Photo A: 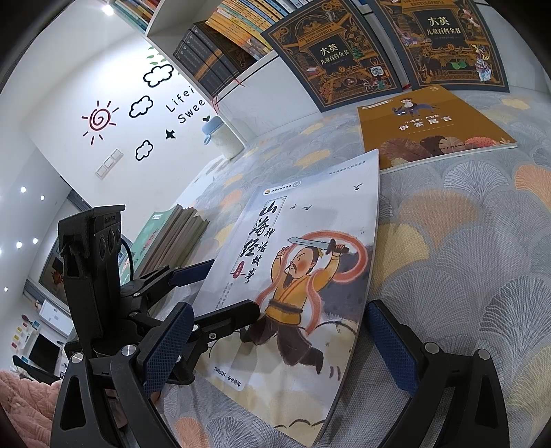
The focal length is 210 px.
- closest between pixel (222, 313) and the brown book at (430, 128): Pixel (222, 313).
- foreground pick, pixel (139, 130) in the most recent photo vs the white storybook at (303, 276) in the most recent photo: The white storybook at (303, 276) in the most recent photo.
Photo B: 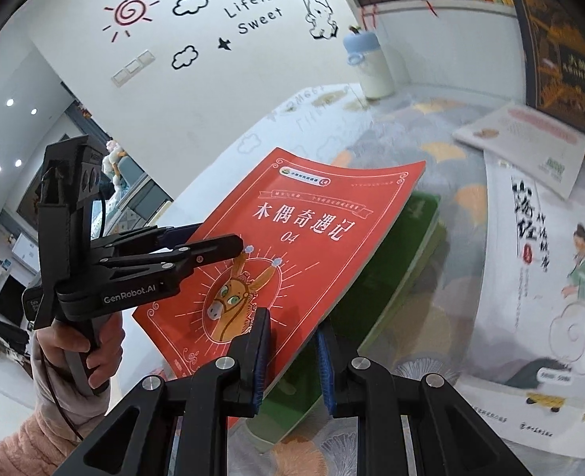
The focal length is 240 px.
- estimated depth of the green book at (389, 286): 146 millimeters.
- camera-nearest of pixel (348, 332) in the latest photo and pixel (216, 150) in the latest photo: Pixel (348, 332) in the latest photo.
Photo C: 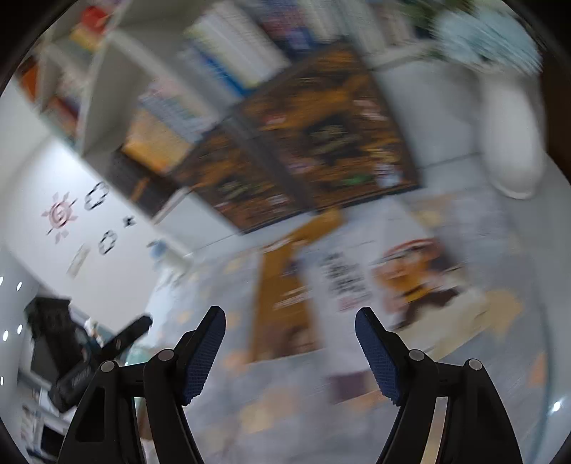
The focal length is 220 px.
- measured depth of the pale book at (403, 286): 205 millimeters.
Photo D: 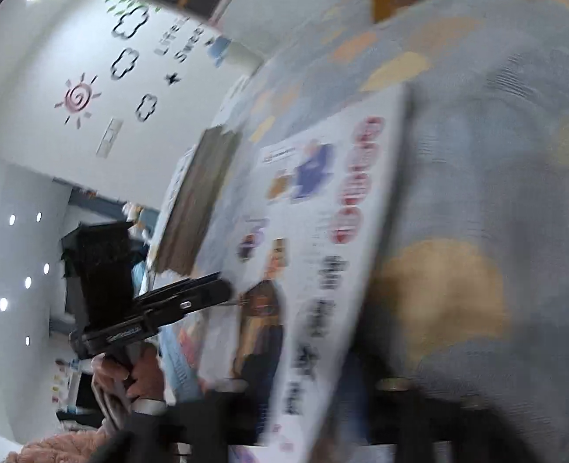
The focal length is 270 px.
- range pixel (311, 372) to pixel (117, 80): 1983 millimeters.
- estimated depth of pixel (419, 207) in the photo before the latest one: 251 millimeters.
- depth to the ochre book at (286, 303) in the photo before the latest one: 300 millimeters.
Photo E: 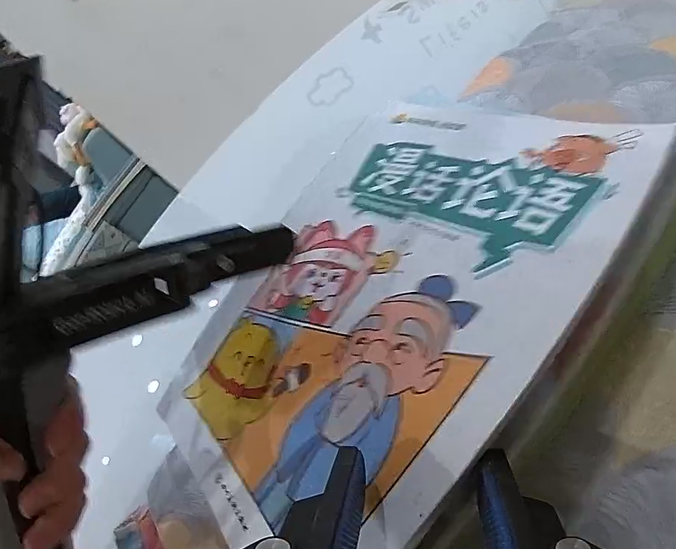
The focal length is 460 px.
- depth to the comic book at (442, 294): 153 millimeters.
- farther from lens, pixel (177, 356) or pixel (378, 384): Pixel (177, 356).
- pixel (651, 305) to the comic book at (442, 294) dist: 73 millimeters.
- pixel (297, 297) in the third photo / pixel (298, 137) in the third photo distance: 221 millimeters.
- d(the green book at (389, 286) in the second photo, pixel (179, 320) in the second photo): 159 millimeters.
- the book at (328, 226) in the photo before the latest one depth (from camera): 149 millimeters.
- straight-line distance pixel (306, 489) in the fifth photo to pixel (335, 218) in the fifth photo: 125 millimeters.
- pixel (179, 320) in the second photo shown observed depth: 172 millimeters.
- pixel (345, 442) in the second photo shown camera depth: 117 millimeters.
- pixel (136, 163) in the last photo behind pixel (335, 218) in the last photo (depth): 1219 millimeters.
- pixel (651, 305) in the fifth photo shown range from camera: 127 millimeters.
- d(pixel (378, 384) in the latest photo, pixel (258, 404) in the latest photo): 60 millimeters.
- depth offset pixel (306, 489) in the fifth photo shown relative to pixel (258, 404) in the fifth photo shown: -40 millimeters.
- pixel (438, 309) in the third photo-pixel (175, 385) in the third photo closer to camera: Pixel (175, 385) in the third photo.
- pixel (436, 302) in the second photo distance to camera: 150 millimeters.
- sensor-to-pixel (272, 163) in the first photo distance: 336 millimeters.
